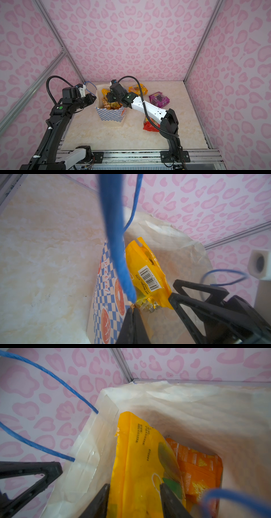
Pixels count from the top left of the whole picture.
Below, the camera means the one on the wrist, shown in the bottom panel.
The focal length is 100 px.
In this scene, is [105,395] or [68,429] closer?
[105,395]

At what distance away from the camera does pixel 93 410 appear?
0.161 m

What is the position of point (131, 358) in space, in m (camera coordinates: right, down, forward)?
(-0.024, -0.369, 0.514)

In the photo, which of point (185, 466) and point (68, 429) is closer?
point (185, 466)

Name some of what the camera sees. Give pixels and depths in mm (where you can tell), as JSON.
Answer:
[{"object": "orange packet", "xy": [198, 466], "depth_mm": 217}, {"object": "yellow packet", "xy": [140, 451]}]

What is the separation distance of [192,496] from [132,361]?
60.1 cm

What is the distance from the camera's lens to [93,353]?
44.3 centimetres

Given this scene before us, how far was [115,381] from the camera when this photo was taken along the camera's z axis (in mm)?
572

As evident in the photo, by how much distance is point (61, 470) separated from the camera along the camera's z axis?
0.121 m

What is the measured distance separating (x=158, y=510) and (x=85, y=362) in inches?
21.76

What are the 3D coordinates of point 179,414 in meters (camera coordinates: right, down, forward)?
(0.069, -0.027, 0.153)

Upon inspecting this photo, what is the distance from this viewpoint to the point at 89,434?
156 millimetres

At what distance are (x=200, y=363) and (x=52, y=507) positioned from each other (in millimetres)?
547

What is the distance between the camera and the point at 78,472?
0.472 ft

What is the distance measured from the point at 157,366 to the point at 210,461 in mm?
447

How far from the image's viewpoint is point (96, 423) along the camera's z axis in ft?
0.537

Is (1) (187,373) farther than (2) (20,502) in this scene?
Yes

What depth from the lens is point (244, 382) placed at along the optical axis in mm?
339
